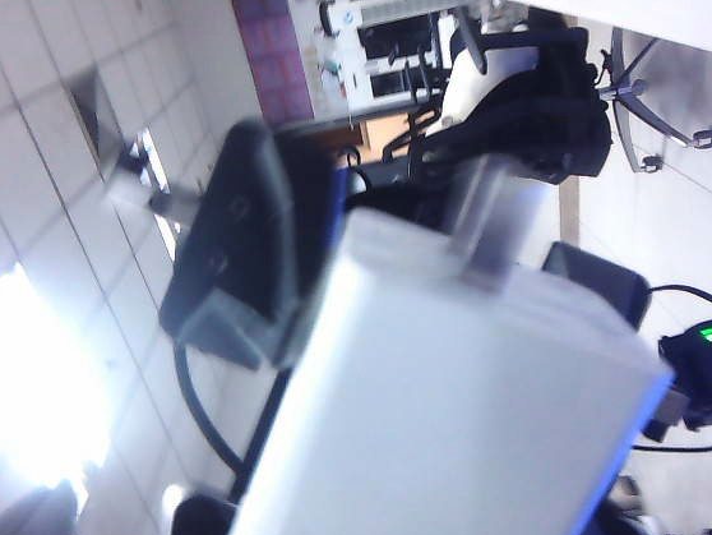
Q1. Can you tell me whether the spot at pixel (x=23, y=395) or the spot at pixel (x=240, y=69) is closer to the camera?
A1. the spot at pixel (x=23, y=395)

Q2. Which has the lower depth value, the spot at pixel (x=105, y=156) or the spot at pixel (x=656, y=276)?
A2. the spot at pixel (x=656, y=276)

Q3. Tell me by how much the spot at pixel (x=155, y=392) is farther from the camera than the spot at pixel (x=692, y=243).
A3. approx. 1.93 m

